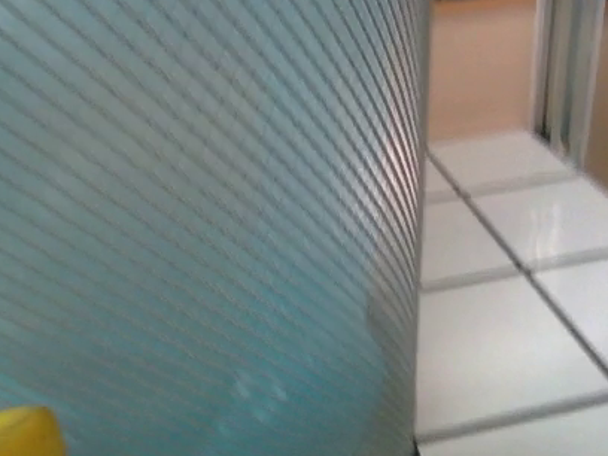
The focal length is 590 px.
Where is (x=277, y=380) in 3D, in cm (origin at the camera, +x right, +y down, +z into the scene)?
(-0.6, 3.5, 13.5)

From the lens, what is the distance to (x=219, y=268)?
11.4cm

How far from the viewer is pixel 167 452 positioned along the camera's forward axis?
13.2 cm

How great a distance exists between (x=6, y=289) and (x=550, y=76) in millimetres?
525

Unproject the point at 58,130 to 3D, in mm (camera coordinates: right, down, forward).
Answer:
(-37, -15, 91)

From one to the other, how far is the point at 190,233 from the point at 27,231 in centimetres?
2.6

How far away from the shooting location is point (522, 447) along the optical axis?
0.788 ft

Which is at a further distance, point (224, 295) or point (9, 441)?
point (224, 295)

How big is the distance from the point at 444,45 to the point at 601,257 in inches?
9.93

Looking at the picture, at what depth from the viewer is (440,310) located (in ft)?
1.05

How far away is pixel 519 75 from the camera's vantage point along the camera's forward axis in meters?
0.54

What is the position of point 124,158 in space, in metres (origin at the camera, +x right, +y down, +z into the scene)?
(-0.029, -0.011, 0.096)

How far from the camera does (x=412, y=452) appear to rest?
23.2 centimetres

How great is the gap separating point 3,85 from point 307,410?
0.10m

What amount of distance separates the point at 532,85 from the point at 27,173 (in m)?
0.53

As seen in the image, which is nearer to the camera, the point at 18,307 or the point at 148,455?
the point at 18,307

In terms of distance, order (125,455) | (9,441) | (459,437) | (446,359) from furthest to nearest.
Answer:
(446,359) > (459,437) > (125,455) > (9,441)

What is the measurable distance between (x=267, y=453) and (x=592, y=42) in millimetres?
472

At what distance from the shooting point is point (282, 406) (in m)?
0.14

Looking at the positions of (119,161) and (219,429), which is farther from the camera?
(219,429)

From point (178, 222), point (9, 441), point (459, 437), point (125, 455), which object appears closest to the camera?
point (9, 441)

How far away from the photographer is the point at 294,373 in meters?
0.14

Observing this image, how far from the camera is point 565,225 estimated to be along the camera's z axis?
0.38 meters
